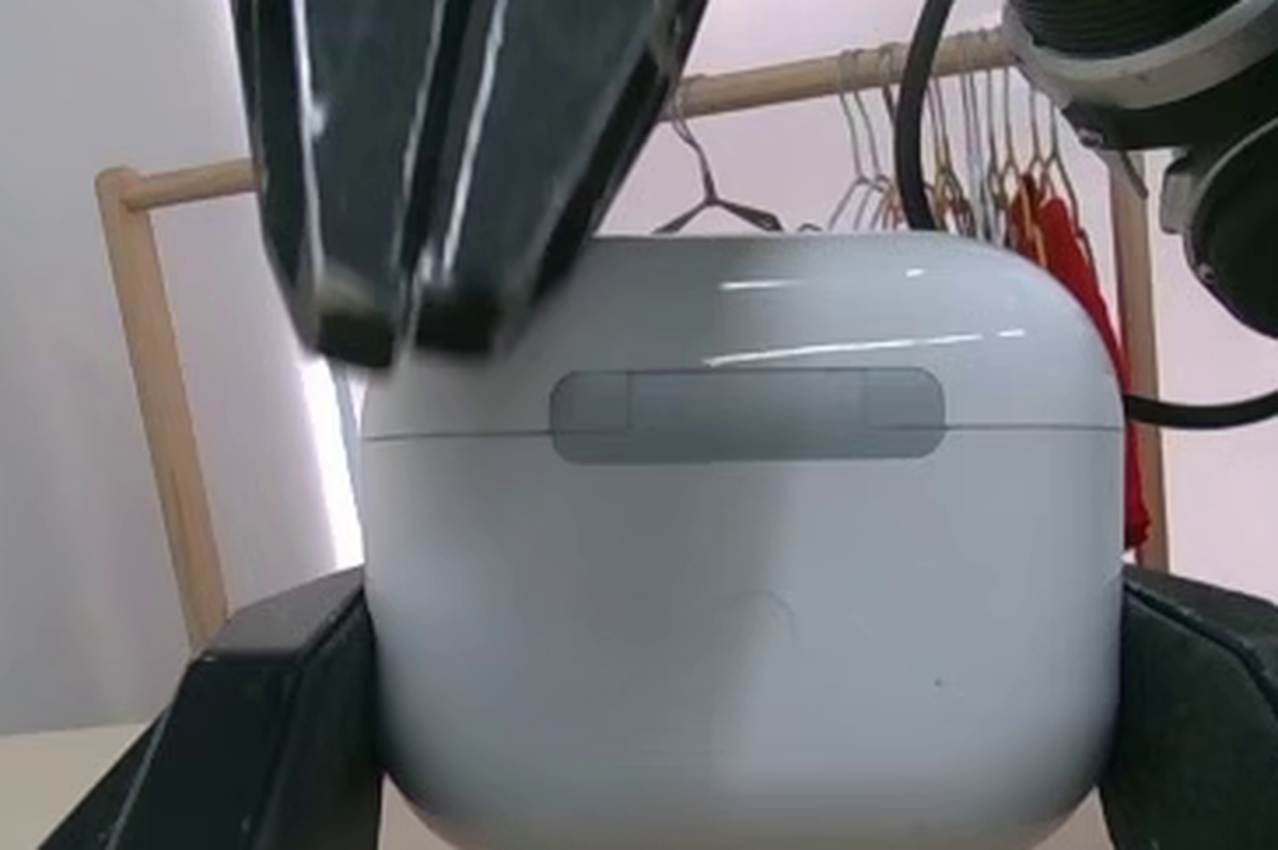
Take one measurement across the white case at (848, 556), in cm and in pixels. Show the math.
Physical size ≈ 4.8 cm
Edges: (369, 556), (1118, 556)
Size in pixels = 1118 - 369 = 749 px
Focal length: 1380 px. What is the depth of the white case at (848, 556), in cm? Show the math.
Distance from the camera = focal length * physical size / size in pixels = 1380 * 4.8 / 749 = 8.8 cm
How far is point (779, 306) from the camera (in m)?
0.09
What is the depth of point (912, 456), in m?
0.09
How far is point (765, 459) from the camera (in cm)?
8.6
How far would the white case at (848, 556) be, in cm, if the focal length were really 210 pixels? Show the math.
Distance from the camera = focal length * physical size / size in pixels = 210 * 4.8 / 749 = 1.3 cm
